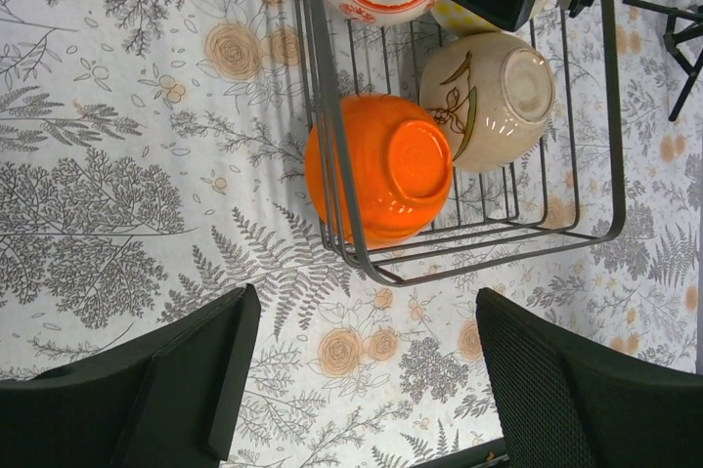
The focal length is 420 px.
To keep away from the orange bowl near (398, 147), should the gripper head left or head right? Left.
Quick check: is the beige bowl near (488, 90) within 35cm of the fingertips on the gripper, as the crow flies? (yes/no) Yes.
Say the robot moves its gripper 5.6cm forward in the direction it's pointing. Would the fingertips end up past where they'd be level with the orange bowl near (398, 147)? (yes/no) No.
